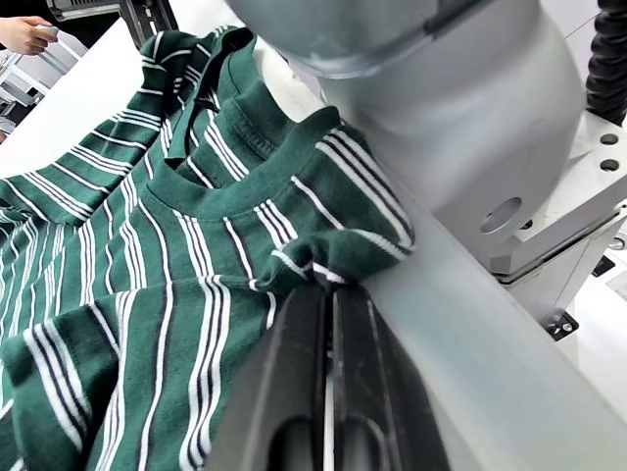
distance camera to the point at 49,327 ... 12.6 centimeters
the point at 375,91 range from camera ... 11.6 centimeters
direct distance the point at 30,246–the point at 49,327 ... 17.8 centimeters
